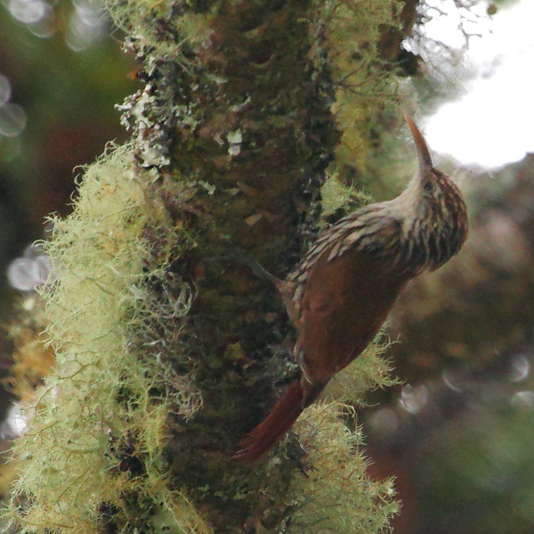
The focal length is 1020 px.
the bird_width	4.7 cm
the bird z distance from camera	47.7 cm
